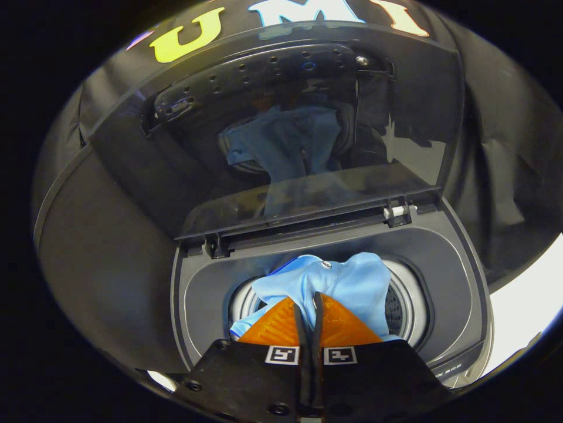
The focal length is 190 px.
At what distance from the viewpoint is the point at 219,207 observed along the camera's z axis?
0.20 m

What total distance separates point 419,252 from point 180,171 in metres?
0.27

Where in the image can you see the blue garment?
(343, 282)

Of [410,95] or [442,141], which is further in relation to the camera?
[442,141]

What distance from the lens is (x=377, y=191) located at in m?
0.17

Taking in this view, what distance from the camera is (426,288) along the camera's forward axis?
6.35 inches

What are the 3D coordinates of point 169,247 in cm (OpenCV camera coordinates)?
(-16.3, 5.4, 23.7)

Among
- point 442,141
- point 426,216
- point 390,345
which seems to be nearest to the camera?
point 390,345

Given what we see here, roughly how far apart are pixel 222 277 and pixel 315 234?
150 millimetres

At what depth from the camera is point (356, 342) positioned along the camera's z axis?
0.07 m

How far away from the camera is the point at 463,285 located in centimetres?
11.1

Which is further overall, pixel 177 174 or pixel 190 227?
pixel 190 227

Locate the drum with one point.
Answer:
(402, 305)

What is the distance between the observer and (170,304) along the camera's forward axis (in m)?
0.19

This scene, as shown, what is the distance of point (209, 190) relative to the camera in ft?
0.58

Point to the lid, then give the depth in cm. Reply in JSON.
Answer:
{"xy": [297, 135], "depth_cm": 13.5}

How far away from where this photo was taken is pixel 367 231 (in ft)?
0.61

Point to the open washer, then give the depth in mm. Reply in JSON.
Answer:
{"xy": [449, 276], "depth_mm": 132}

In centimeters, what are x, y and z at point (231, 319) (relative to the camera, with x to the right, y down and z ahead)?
(-8.3, 18.3, 23.9)

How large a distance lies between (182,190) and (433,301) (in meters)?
0.31

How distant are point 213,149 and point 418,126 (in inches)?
6.77
